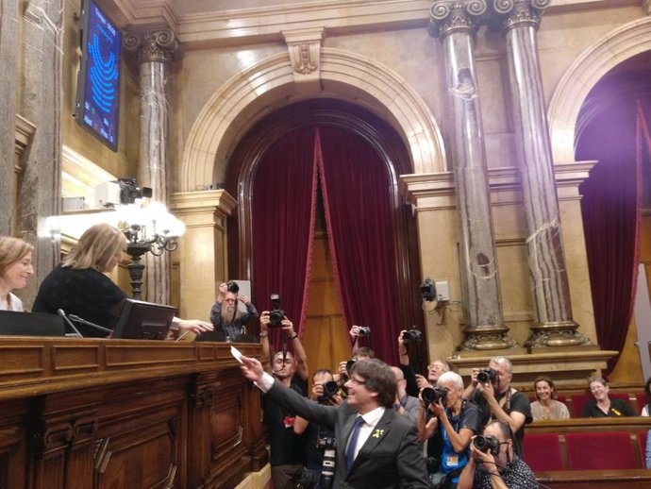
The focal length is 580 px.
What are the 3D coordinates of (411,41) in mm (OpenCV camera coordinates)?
(1077, -2537, 7238)

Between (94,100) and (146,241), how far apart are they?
1.61m

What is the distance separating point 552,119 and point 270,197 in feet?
12.4

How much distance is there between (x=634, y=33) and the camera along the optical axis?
6926 mm

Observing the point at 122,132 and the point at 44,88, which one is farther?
the point at 122,132

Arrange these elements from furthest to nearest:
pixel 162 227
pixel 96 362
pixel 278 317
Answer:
pixel 162 227 → pixel 278 317 → pixel 96 362

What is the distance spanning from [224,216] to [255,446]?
13.4 feet

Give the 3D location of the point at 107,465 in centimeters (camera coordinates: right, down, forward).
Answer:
(-75, 76, 199)

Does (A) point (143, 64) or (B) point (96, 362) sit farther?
(A) point (143, 64)

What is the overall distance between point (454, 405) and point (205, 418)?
1.35 m

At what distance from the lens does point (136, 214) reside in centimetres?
538

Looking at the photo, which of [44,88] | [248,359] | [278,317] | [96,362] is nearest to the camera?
[96,362]

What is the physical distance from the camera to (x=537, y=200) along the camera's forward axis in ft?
20.7

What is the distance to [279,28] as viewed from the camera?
7.26 meters

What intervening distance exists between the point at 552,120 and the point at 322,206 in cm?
333

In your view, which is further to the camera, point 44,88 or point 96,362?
point 44,88

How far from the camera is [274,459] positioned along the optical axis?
11.5 feet

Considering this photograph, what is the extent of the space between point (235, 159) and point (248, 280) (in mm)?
1805

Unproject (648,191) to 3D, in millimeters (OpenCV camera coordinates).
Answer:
(4762, -786, 8547)

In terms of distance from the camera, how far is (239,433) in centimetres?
372

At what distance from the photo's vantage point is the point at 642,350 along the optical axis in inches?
321

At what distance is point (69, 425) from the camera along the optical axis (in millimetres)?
1760

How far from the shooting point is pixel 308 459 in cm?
338
